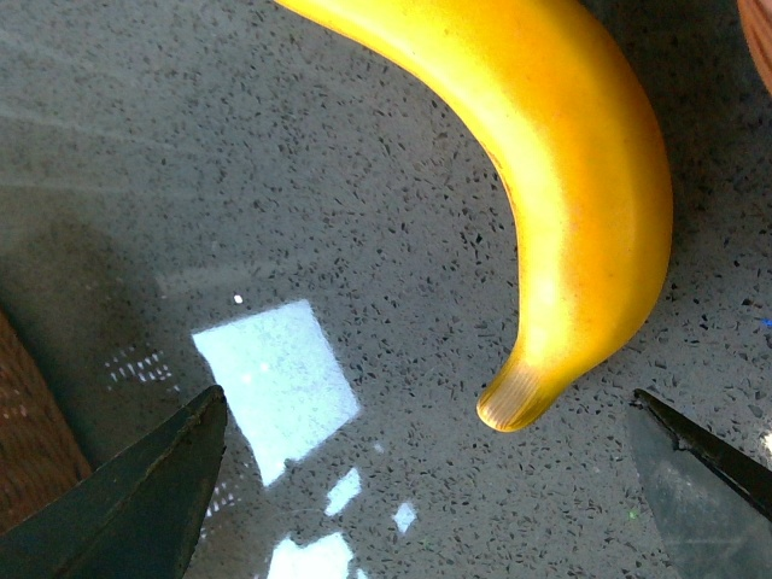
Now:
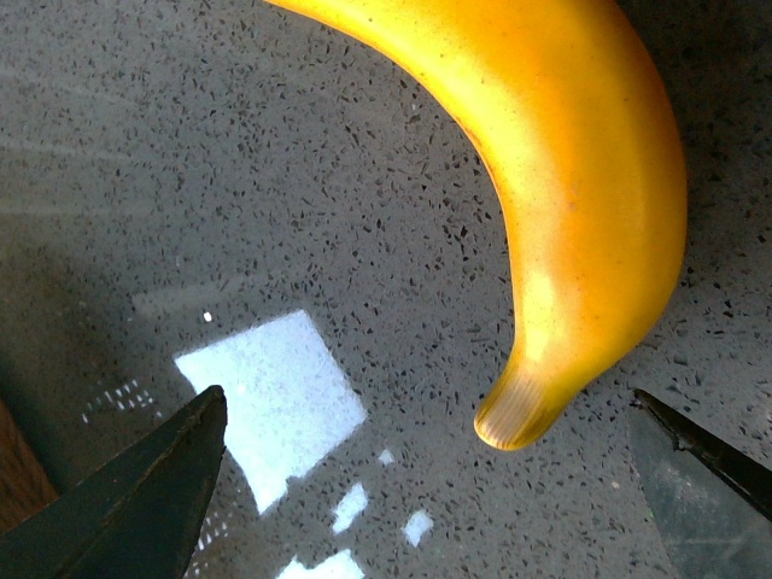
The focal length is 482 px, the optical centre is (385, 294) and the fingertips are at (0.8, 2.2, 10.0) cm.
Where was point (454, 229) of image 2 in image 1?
[470, 236]
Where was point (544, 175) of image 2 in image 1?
[553, 198]
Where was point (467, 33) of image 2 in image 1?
[497, 73]
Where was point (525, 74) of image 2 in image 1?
[543, 112]
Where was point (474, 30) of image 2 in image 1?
[503, 72]
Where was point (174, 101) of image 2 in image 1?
[222, 102]
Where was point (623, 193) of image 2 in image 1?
[618, 218]
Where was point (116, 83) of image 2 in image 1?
[168, 81]
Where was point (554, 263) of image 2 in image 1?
[556, 272]
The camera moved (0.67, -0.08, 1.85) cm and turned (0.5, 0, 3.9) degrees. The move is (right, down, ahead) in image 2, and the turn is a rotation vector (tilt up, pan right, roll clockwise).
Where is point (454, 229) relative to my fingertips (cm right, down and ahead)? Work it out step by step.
Match in image 1: (470, 236)
Lens distortion: small
Corrected for the turn = (470, 236) rotated by (-0.5, 0, -3.9) degrees = (466, 235)
Shift in x = 466 - 454 = 12 px
Pixels from centre = 466 - 385 = 81 px
Depth = (focal length * move right - pixels from centre * move ahead) / shift = (482 * 0.67 - 81 * 1.85) / 12 = (322.94 - 149.85) / 12 = 173.09 / 12 = 14.4 cm
Right of the camera = (x - centre x) * depth / focal length = (454 - 385) * 14.4 / 482 = 2.1 cm
Down from the camera = (y - centre y) * depth / focal length = (229 - 294) * 14.4 / 482 = -1.9 cm
From the fingertips = (right, down, depth) - fingertips = (2.1, -1.9, 14.4) - (0.8, 2.2, 10.0) = (1.3, -4.1, 4.4) cm
Between the fingers? no
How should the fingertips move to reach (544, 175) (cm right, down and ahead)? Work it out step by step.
Match in image 1: (553, 198)
Lens distortion: small
Corrected for the turn = (553, 198) rotated by (-0.5, 0, -3.9) degrees = (546, 191)
Shift in y = 191 - 175 = 16 px
Pixels from centre = 191 - 294 = -103 px
Depth = (focal length * move down - pixels from centre * move ahead) / shift = (482 * (-0.08) - (-103) * 1.85) / 16 = (-38.56 - (-190.55)) / 16 = 151.99 / 16 = 9.5 cm
Right of the camera = (x - centre x) * depth / focal length = (544 - 385) * 9.5 / 482 = 3.1 cm
Down from the camera = (y - centre y) * depth / focal length = (175 - 294) * 9.5 / 482 = -2.3 cm
From the fingertips = (right, down, depth) - fingertips = (3.1, -2.3, 9.5) - (0.8, 2.2, 10.0) = (2.3, -4.5, -0.5) cm
Between the fingers? no
